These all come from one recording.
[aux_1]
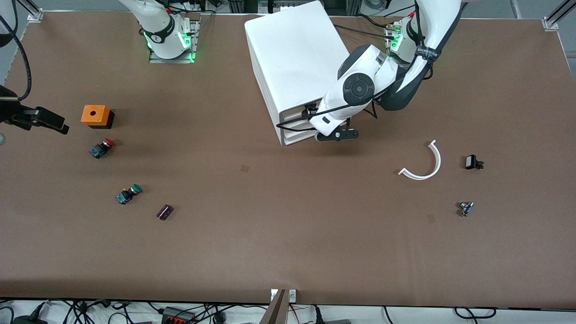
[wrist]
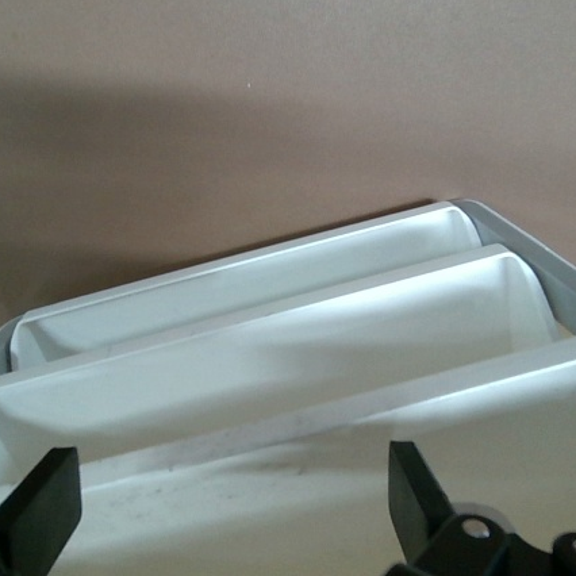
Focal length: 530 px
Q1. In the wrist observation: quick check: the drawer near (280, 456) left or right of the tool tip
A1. Right, I think.

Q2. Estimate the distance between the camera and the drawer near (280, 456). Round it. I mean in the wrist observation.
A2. Roughly 0.17 m from the viewpoint.

